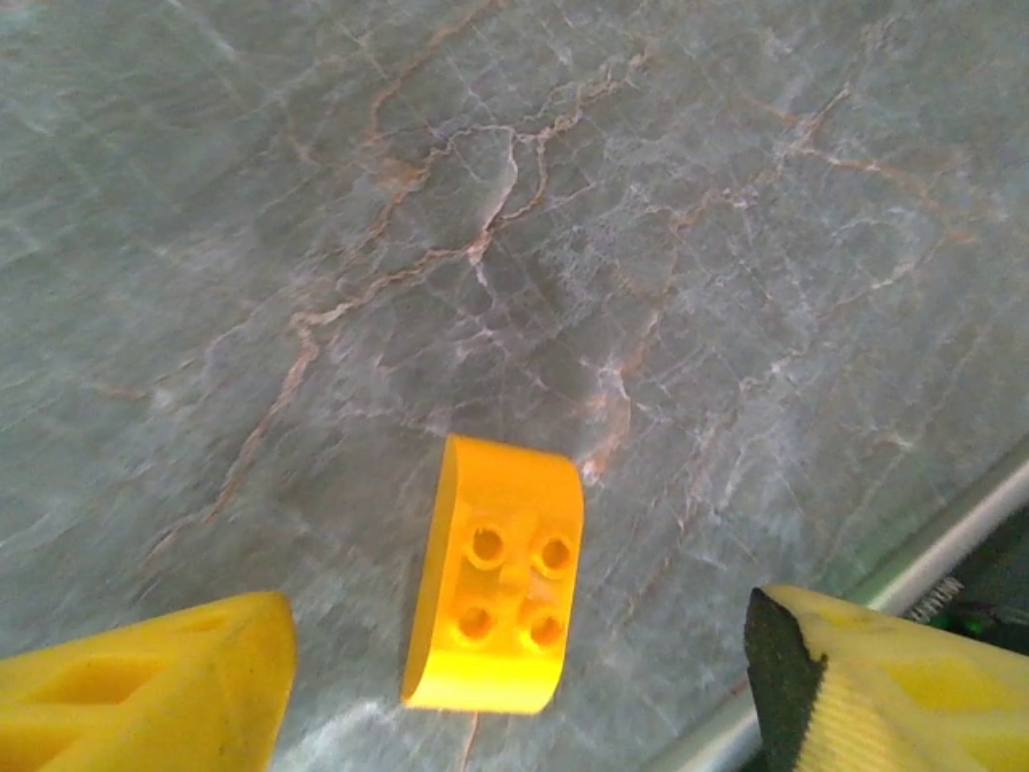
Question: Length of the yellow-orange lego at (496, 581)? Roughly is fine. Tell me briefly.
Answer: close to 6 cm

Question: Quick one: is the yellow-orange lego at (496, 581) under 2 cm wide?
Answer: nope

